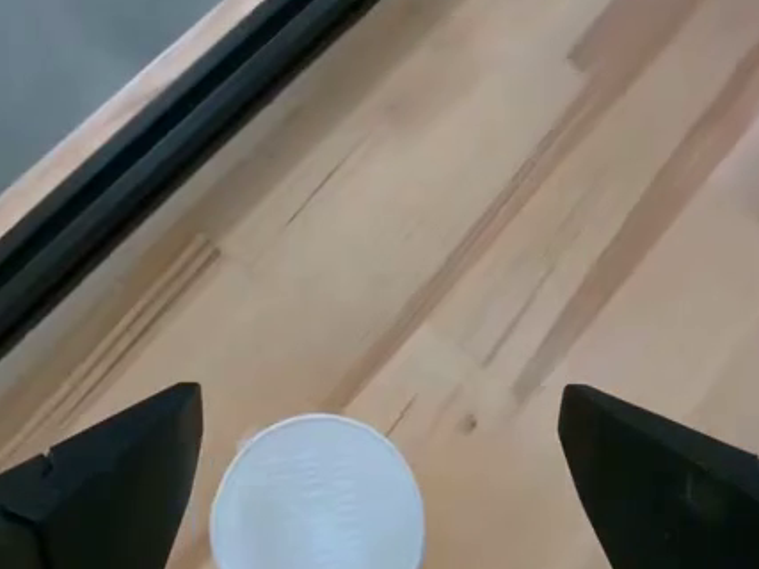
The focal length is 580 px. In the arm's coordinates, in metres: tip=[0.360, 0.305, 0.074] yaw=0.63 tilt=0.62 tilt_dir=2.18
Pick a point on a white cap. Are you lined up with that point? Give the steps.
White cap: at (315, 518)
Going straight down, the gripper lands at: (388, 419)
Gap right in the picture ≈ -0.016 m
Gap up in the picture ≈ -0.020 m
Picture right, in the arm's axes = (cos(yaw), sin(yaw)) = (cos(0.63), sin(0.63)) = (0.808, 0.589)
Picture up, in the arm's axes = (-sin(yaw), cos(yaw)) = (-0.589, 0.808)
Move = gap right × picture right + gap up × picture up = -0.016 × (0.808, 0.589) + (-0.020) × (-0.589, 0.808) = (-0.001, -0.026) m
Goal = tip + move = (0.360, 0.305) + (-0.001, -0.026) = (0.359, 0.279) m
Distance to move = √((-0.001)² + (-0.026)²) = 0.026 m
Lined up (within 0.02 m)? 0.026 ≥ 0.02, so no
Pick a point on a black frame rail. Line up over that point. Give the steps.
Black frame rail: at (107, 184)
Going straight down, the gripper lands at: (388, 419)
Gap right in the picture ≈ -0.089 m
Gap up in the picture ≈ 0.083 m
Picture right, in the arm's axes = (cos(yaw), sin(yaw)) = (cos(0.63), sin(0.63)) = (0.808, 0.589)
Picture up, in the arm's axes = (-sin(yaw), cos(yaw)) = (-0.589, 0.808)
Move = gap right × picture right + gap up × picture up = -0.089 × (0.808, 0.589) + 0.083 × (-0.589, 0.808) = (-0.121, 0.015) m
Goal = tip + move = (0.360, 0.305) + (-0.121, 0.015) = (0.239, 0.320) m
Distance to move = √((-0.121)² + 0.015²) = 0.122 m
Lined up before moving (within 0.02 m)? 0.122 ≥ 0.02, so no
